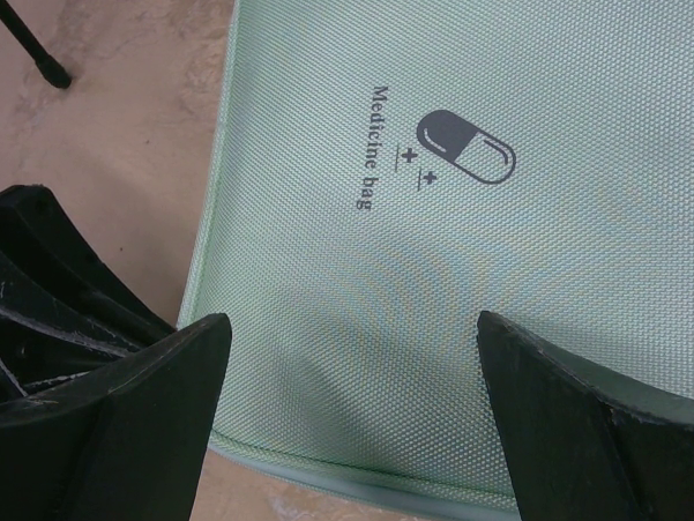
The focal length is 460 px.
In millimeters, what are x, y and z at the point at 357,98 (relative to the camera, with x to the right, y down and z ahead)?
(4, -66, 186)

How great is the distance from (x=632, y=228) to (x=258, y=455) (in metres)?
0.156

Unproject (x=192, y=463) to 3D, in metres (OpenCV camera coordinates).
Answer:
(-0.040, 0.053, 0.117)

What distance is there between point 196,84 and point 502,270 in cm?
29.8

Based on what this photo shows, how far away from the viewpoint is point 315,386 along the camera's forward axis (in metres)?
0.171

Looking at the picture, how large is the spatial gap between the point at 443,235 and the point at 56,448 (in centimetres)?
12.9

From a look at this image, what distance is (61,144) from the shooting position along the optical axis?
40.4 cm

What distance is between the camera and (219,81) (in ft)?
1.140

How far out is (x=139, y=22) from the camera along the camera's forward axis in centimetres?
39.5

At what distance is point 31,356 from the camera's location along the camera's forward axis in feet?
0.698

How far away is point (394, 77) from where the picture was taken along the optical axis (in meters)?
0.182

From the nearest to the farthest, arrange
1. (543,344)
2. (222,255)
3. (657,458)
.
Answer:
(657,458), (543,344), (222,255)

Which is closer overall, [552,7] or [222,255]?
[552,7]

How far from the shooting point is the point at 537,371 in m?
0.099

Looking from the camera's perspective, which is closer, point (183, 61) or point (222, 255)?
point (222, 255)

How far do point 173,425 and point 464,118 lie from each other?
0.139 metres

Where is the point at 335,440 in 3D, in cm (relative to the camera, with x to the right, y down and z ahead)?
(-0.4, 6.6, 16.5)

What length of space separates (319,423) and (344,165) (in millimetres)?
100

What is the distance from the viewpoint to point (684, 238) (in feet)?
0.448

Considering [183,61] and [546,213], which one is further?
[183,61]

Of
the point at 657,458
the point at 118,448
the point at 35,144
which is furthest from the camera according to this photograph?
the point at 35,144

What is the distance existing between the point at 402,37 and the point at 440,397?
0.141 meters

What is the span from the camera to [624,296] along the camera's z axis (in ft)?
0.446
